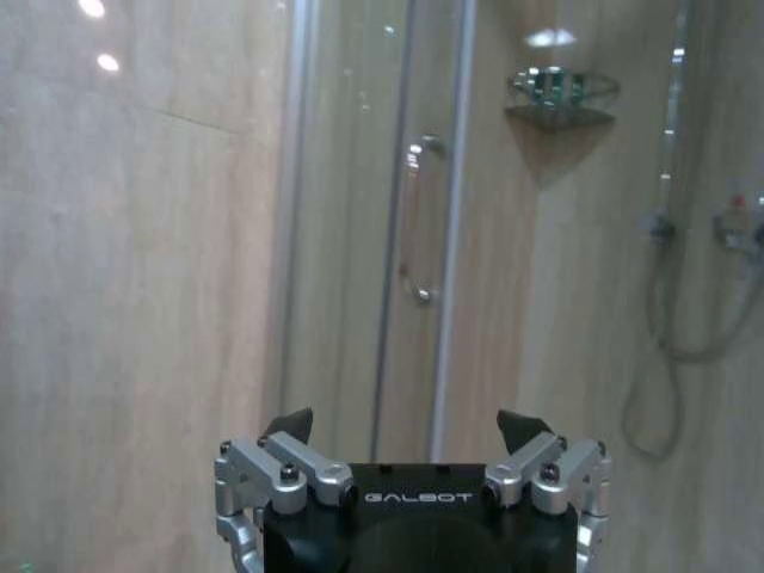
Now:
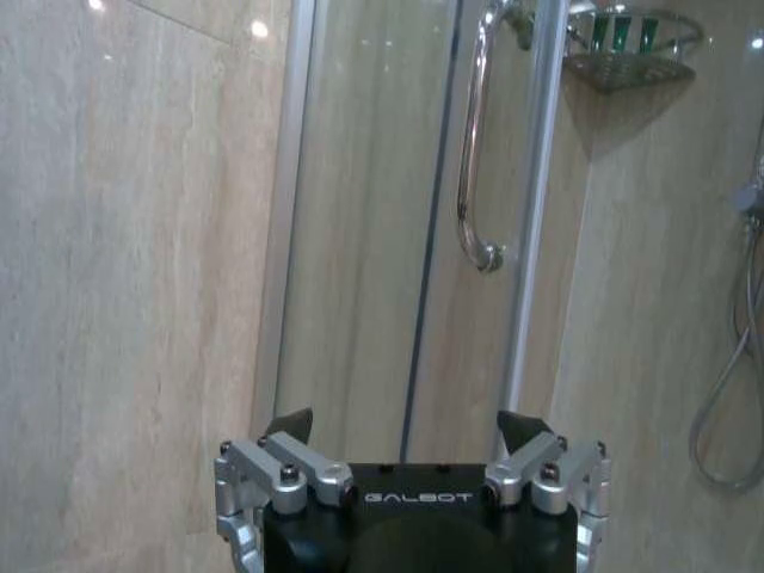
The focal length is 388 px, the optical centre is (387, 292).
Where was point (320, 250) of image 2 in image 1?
[312, 287]
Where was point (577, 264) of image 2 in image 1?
[533, 278]
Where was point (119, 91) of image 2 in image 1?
[156, 179]
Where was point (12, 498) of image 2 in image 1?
[82, 496]
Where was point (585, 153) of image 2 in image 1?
[535, 183]
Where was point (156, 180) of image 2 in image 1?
[184, 243]
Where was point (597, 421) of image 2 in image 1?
[554, 412]
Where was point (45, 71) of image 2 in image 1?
[104, 172]
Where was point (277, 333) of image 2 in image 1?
[280, 355]
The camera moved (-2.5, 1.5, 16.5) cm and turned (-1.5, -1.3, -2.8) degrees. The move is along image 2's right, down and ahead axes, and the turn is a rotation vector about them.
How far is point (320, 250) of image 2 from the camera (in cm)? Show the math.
In image 1: (312, 287)
Lens distortion: small, but non-square pixels can throw off triangulation
Depth ≈ 60.2 cm
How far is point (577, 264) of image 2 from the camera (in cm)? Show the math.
In image 1: (533, 278)
Lens distortion: small
Corrected for the turn = (533, 278) rotated by (1.5, 1.3, 2.8) degrees = (544, 275)
Parallax in x = 544 − 577 = -33 px
Pixels from centre = 544 − 387 = 157 px
Depth = (focal length × move right − pixels from centre × move ahead) / parallax = (388 × (-2.5) − 157 × 16.5) / (-33) = (-970 − 2590.5) / (-33) = -3560.5 / (-33) = 107.9 cm
